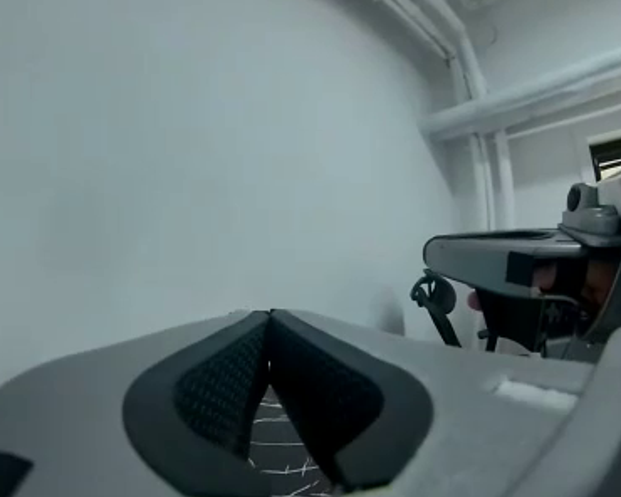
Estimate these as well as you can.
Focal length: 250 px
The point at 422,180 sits 176 cm from the camera.
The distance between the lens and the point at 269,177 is 100 cm.
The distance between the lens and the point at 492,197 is 169 cm.
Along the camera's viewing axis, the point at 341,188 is 127 cm out.
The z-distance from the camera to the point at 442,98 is 189 cm.
